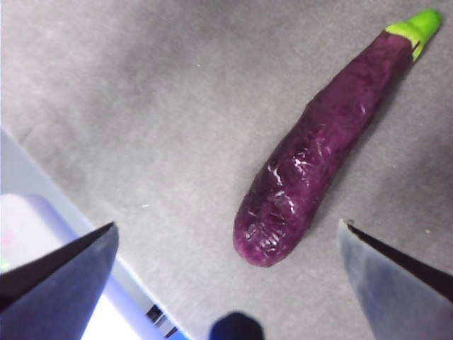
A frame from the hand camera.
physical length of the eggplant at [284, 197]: 15.0 centimeters
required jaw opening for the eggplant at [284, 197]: 3.1 centimeters
